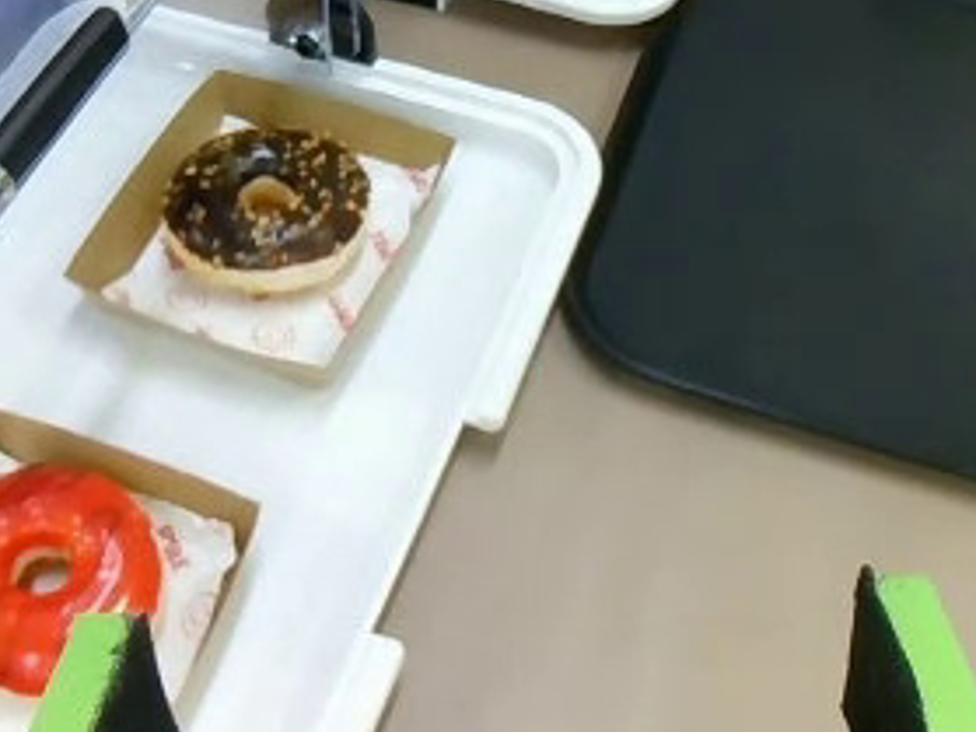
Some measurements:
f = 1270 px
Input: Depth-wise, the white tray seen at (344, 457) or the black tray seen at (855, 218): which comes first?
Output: the white tray
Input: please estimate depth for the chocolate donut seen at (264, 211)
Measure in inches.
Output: 22 inches
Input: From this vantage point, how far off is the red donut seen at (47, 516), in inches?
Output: 18 inches
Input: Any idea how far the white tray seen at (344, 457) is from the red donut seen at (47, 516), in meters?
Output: 0.13 meters
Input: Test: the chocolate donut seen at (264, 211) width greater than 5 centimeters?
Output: yes
